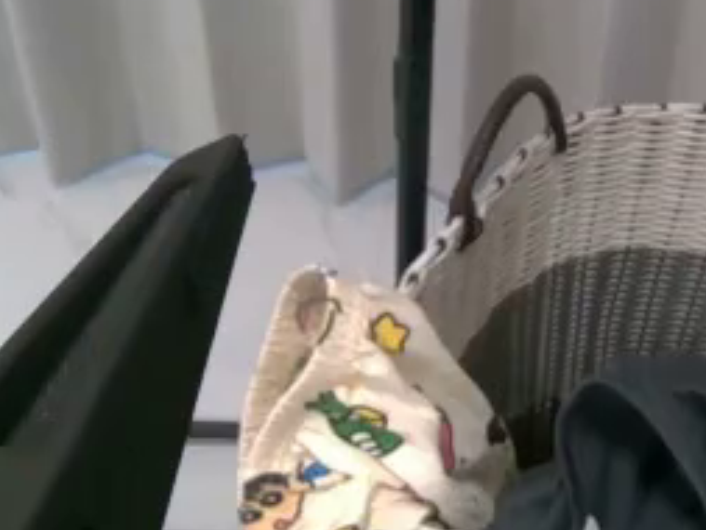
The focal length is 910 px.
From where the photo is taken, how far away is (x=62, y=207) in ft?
4.576

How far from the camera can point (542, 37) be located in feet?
4.153

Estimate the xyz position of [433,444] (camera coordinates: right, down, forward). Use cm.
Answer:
(3.9, 8.4, 43.3)

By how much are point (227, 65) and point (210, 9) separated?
0.090m

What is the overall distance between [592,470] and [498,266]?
29.0 centimetres

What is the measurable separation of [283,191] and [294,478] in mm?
1006

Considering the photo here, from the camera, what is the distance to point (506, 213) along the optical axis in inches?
25.18

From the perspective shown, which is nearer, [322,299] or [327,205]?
[322,299]

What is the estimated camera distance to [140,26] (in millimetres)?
1359

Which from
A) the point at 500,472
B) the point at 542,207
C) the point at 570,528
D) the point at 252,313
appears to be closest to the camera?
the point at 570,528

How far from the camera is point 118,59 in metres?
1.394

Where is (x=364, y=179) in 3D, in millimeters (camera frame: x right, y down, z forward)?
(20, -131, 1407)

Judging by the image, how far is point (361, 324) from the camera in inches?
17.68

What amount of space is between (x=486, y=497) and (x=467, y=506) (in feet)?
0.096

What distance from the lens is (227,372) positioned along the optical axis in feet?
3.704

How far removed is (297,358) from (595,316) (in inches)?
16.67

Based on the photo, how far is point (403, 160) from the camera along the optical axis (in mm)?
698

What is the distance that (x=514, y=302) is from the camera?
0.721 m

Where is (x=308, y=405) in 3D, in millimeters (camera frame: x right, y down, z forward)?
(-19, 65, 440)

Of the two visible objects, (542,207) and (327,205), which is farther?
(327,205)

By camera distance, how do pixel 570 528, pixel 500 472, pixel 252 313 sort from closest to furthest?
1. pixel 570 528
2. pixel 500 472
3. pixel 252 313

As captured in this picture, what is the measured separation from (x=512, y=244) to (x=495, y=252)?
2.6 cm

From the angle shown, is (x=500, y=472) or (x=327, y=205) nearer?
(x=500, y=472)
